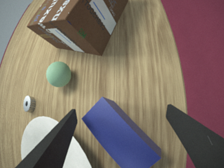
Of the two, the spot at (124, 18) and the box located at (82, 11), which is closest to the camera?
the box located at (82, 11)

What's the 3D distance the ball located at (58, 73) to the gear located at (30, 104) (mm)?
approx. 109 mm

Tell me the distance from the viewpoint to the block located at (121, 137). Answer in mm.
approx. 101 mm

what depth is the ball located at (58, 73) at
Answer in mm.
approx. 155 mm

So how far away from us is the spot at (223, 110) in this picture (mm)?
approx. 612 mm

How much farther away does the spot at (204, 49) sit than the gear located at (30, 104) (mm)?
approx. 585 mm

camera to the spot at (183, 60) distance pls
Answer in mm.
approx. 840 mm

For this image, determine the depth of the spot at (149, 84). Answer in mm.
approx. 137 mm

